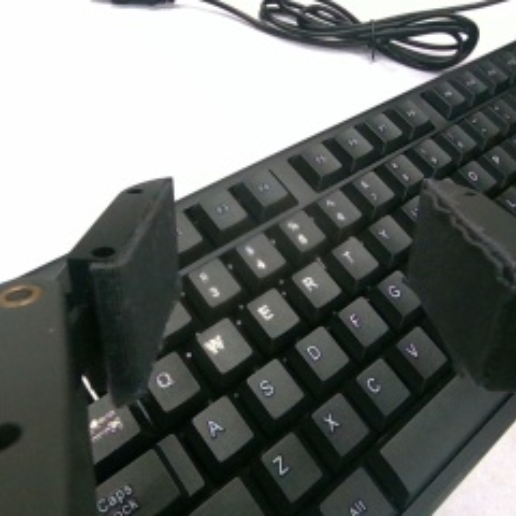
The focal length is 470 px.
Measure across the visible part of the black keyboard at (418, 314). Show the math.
Actual size ≈ 13.4 cm
Edges: (331, 129), (484, 452)
Size in pixels = sqrt((484 - 331)^2 + (452 - 129)^2) = 357 px
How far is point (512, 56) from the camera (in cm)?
24.9
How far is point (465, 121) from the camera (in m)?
0.21
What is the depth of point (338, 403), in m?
0.14
